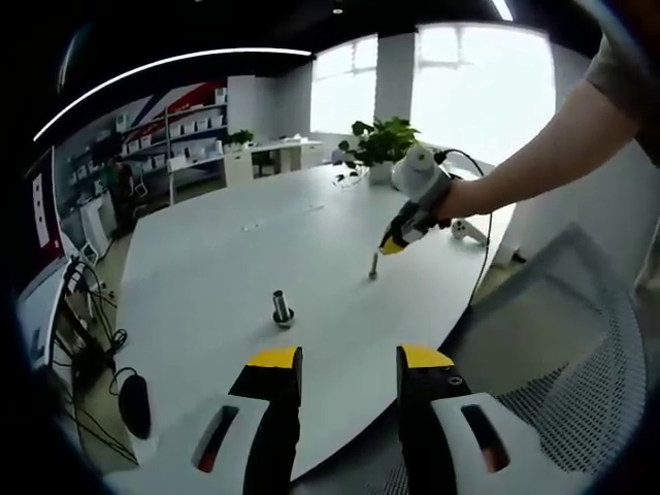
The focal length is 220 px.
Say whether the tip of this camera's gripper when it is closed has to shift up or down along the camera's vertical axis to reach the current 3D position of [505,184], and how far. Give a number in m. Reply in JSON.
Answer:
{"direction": "up", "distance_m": 0.142}

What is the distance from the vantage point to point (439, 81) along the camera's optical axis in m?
2.02

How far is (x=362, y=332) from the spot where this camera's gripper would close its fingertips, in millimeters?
224

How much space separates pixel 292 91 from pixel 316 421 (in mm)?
6063

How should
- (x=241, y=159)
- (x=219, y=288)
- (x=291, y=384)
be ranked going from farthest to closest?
(x=241, y=159)
(x=219, y=288)
(x=291, y=384)

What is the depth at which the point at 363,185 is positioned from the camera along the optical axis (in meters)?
1.03

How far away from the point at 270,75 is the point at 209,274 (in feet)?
21.80

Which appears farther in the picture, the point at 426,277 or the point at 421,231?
the point at 426,277

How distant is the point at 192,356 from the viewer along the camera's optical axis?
10.08 inches

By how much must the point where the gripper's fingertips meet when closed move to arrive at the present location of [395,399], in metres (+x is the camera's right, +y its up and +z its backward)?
(0.067, -0.146, -0.115)

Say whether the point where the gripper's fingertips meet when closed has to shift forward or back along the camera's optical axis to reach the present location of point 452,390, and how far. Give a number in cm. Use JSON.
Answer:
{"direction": "back", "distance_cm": 5.7}

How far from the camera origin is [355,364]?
0.926ft

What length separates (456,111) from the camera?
208.4 centimetres

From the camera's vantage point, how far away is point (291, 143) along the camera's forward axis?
10.340 feet

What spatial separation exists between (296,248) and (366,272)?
0.19m

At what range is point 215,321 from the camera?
1.062ft

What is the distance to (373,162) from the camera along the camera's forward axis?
3.181 ft

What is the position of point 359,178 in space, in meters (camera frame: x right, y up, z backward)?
(0.066, 0.392, -1.137)

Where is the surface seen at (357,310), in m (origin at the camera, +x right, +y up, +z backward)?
(0.018, -0.103, -0.372)

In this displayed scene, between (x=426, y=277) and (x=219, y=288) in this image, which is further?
(x=426, y=277)

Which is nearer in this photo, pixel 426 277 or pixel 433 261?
pixel 426 277

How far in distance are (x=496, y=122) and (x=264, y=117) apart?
5614 millimetres

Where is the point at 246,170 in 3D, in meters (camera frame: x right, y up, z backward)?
(-1.445, 1.170, -2.778)

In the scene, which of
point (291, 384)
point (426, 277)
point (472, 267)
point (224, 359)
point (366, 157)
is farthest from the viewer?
point (366, 157)

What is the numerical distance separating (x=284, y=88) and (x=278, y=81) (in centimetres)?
38.7

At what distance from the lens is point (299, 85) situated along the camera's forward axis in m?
4.08

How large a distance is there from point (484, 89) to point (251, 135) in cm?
344.9
